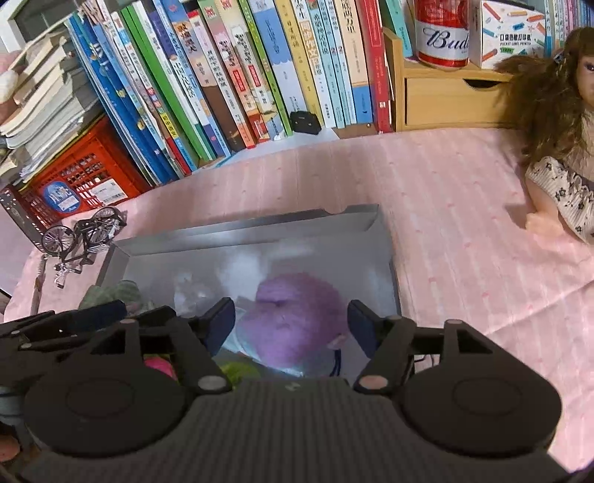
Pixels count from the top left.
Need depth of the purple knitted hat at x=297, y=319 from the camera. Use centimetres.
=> around 16.7 centimetres
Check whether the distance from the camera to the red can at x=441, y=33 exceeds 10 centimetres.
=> yes
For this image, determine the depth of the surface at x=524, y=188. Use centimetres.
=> around 22.3 centimetres
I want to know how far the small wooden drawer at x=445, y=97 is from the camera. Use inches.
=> around 10.7 inches
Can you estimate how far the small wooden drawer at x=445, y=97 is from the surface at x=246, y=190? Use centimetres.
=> around 27.4 centimetres
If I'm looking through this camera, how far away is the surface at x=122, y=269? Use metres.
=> around 0.284 metres
